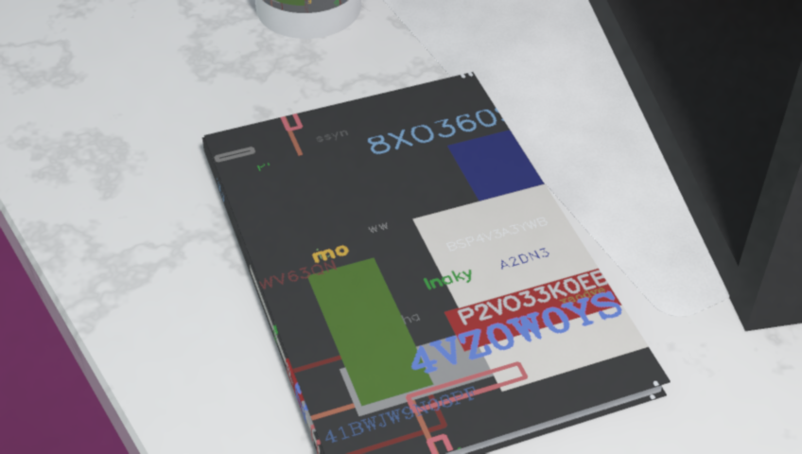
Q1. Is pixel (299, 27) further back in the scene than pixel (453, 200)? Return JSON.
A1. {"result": true}

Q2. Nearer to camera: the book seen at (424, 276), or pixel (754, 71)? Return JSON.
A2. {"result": "book seen at (424, 276)"}

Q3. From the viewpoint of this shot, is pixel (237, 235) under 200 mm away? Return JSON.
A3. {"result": false}

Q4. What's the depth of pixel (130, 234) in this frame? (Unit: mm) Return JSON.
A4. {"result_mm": 494}

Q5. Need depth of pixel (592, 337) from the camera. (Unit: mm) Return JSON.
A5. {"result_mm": 446}

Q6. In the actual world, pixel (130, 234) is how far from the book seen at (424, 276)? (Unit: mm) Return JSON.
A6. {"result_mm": 123}

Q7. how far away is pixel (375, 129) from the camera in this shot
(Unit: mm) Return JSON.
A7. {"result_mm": 524}

